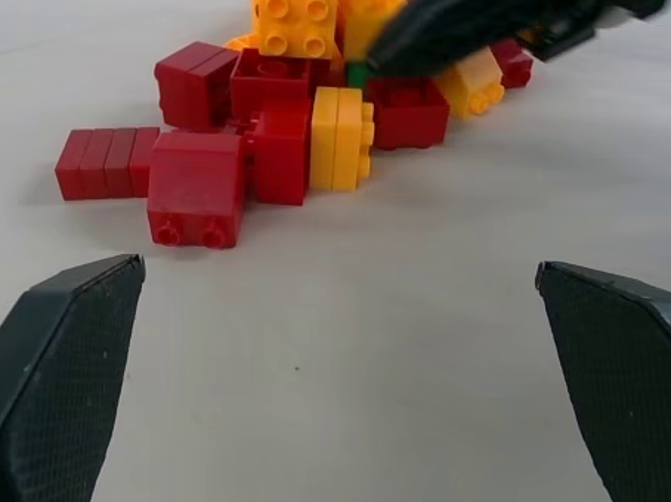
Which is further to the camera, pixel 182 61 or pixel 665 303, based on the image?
pixel 182 61

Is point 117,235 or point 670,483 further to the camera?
point 117,235

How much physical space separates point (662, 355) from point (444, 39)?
186 millimetres

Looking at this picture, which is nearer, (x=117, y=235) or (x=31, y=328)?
(x=31, y=328)

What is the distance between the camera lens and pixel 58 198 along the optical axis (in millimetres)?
228

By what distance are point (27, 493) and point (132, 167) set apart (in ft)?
0.575

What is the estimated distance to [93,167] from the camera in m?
0.217

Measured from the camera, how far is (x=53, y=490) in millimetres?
65

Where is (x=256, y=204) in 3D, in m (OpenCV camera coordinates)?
(-0.033, -0.019, 0.239)

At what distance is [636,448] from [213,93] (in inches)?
8.44

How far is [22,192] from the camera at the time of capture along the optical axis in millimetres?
230

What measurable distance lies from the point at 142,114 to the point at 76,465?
0.239 meters

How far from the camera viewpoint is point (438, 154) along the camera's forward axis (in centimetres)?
27.3

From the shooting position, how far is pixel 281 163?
0.733ft

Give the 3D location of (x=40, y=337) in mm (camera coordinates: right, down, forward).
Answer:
(-34, 10, 65)

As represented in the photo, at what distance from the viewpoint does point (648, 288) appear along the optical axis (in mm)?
84

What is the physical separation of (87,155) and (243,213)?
0.065 m

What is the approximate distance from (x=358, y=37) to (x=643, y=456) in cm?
21.2

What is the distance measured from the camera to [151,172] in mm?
203

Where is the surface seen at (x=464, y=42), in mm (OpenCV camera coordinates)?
(52, -84, 236)

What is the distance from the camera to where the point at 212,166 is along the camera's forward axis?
20.6 centimetres
